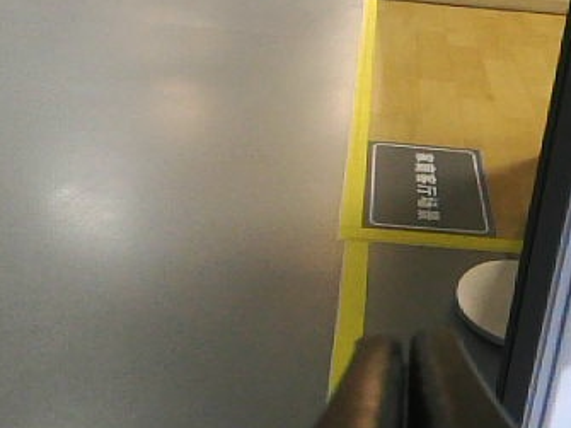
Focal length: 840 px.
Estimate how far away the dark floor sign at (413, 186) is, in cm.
211.1
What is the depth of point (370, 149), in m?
2.270
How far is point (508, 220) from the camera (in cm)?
199.2
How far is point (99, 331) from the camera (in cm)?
149.5
